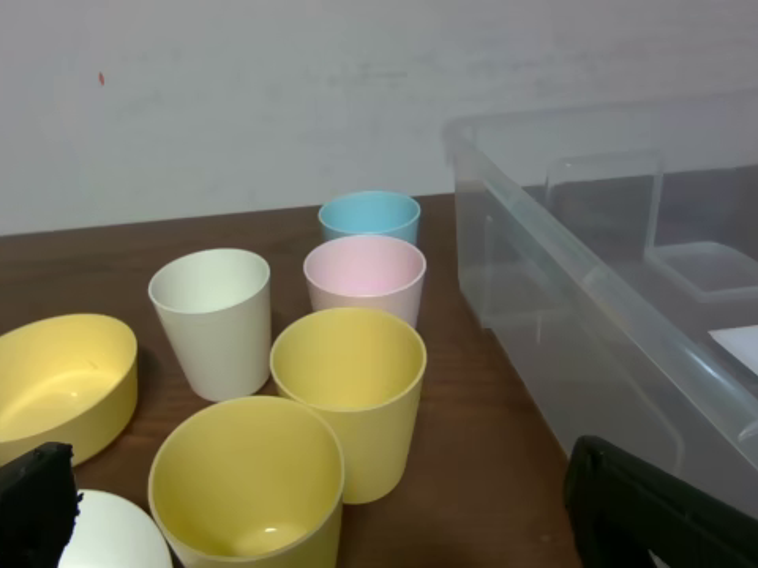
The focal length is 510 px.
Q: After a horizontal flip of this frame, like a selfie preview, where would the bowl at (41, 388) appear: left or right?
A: right
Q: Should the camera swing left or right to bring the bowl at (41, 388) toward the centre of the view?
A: left
